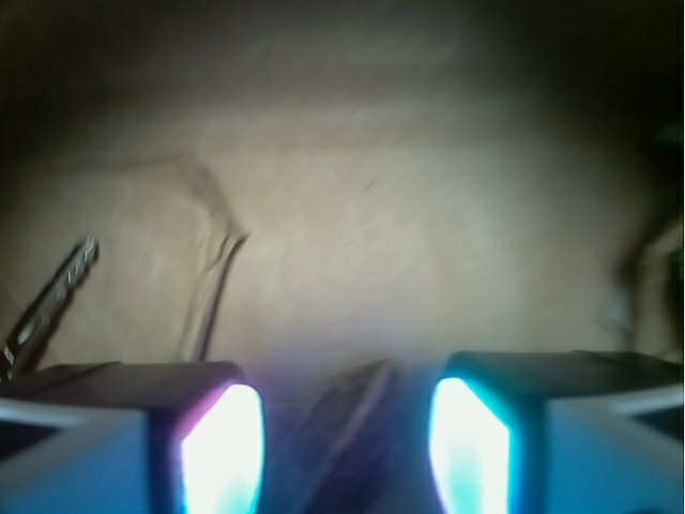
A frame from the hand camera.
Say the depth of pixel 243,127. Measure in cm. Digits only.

8.9

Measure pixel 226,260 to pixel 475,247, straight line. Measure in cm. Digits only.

6.1

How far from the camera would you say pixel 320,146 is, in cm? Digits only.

8.9

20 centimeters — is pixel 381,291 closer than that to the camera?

yes

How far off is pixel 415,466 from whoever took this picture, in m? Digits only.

0.079

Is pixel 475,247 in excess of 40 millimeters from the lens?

yes

